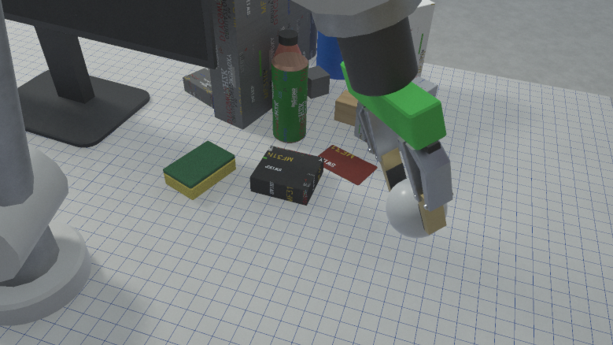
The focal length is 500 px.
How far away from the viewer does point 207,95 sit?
852mm

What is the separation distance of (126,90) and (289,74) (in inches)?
13.10

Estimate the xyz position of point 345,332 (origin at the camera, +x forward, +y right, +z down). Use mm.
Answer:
(540, 43, 173)

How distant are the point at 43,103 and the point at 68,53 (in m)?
0.11

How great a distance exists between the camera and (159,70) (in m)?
0.95

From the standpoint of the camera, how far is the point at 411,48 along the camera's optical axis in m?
0.35

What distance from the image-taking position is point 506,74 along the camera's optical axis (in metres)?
2.57

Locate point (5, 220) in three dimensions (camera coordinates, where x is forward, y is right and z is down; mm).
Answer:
(463, -275, 44)

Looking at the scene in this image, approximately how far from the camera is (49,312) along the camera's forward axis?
54.0 centimetres

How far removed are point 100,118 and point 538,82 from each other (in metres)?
2.31

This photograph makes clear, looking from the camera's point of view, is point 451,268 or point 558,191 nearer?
point 451,268

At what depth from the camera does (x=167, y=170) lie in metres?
0.69

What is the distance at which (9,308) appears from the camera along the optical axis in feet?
1.69

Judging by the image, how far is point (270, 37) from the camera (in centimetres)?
77.9

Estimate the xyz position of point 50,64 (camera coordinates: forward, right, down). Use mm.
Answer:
(815, -411, -172)

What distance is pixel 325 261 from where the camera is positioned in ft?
2.01

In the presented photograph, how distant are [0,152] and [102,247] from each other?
0.22 m

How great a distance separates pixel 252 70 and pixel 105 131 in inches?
9.80

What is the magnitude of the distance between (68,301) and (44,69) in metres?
0.56
